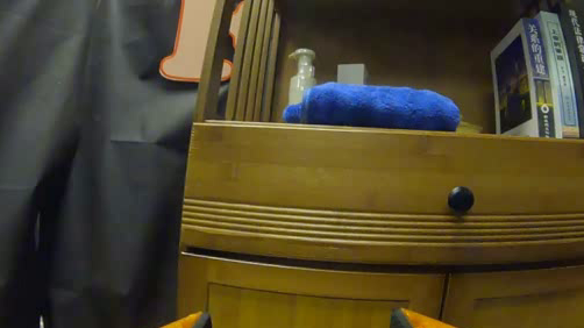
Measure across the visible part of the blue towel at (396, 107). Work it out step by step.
True size ≈ 16.3 cm
Edge pixels: (306, 102), (458, 111)
Apparent size = √((458 − 306)² + (111 − 102)²) = 152 px
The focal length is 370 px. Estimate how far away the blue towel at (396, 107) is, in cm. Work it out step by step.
Depth = focal length × true size ÷ apparent size = 370 × 16.3 ÷ 152 = 39.7 cm
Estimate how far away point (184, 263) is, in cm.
34.9
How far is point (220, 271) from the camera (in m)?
0.342
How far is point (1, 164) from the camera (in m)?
0.486
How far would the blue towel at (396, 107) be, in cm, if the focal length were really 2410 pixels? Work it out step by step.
Depth = focal length × true size ÷ apparent size = 2410 × 16.3 ÷ 152 = 258.4 cm
